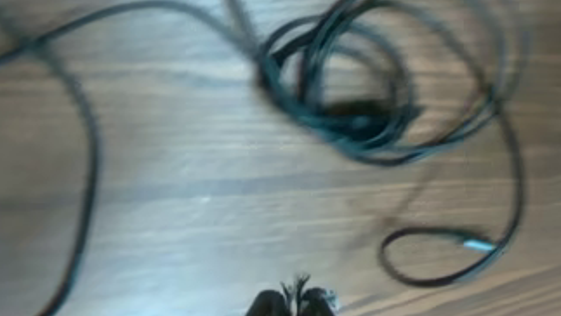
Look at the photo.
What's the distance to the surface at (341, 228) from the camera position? 0.378 meters
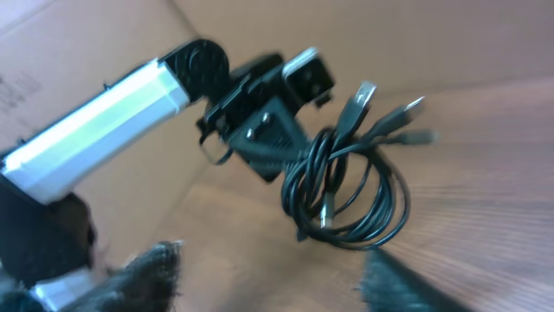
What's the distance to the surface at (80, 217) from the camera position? 0.321 meters
